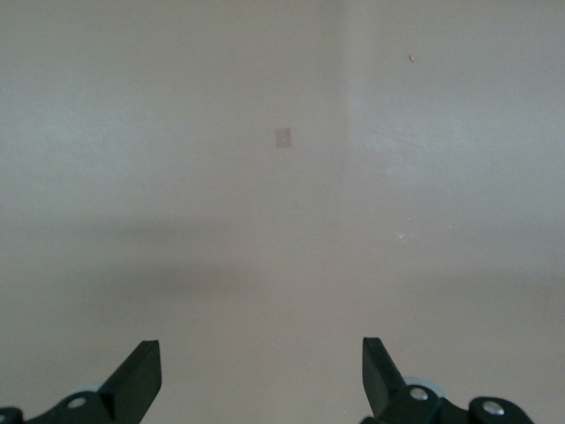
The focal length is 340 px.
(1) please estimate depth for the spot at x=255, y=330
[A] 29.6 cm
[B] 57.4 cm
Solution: B
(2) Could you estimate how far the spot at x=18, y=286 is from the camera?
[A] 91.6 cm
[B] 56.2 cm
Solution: B
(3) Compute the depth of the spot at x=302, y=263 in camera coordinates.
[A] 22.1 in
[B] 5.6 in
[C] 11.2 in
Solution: A
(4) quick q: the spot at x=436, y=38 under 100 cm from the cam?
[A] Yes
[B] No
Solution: A
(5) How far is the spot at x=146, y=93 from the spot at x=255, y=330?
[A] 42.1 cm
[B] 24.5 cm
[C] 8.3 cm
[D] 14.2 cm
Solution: A
